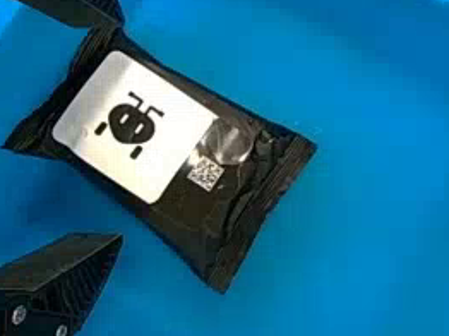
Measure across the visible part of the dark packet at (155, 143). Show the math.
Real span ≈ 12.9 cm
Opposite edges: (63, 82), (265, 217)
Apparent span = √((265 - 63)² + (217 - 82)²) = 243 px
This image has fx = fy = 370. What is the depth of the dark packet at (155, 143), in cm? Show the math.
Distance from the camera = focal length × real span / apparent span = 370 × 12.9 / 243 = 19.6 cm
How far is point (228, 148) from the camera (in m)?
0.190
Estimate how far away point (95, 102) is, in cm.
19.0
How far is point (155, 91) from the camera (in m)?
0.191
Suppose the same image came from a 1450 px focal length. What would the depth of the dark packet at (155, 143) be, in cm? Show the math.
Distance from the camera = focal length × real span / apparent span = 1450 × 12.9 / 243 = 77.0 cm
